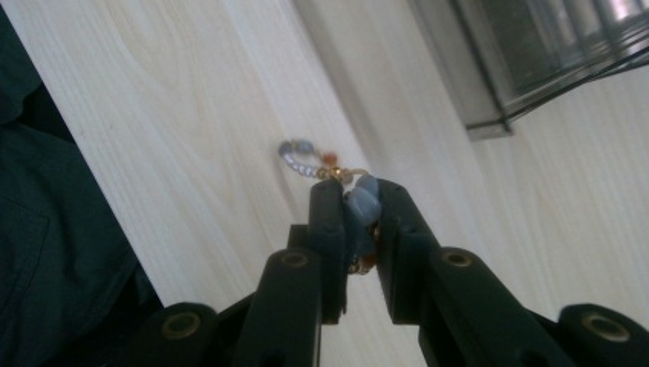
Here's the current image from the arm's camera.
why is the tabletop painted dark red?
it isn't, it's pale wood-look.
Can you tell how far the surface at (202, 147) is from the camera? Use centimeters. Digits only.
19.8
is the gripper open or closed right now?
it's mostly closed, with its jaws pinching something between them.
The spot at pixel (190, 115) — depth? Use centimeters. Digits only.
19.6
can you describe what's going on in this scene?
a black two-jaw gripper is holding a beaded bracelet over a pale wood-look surface. there's a grey, see-through-looking object with a dark cable beside it in the top right. dark green fabric, maybe someone's clothing, shows along the left edge.
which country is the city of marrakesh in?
morocco
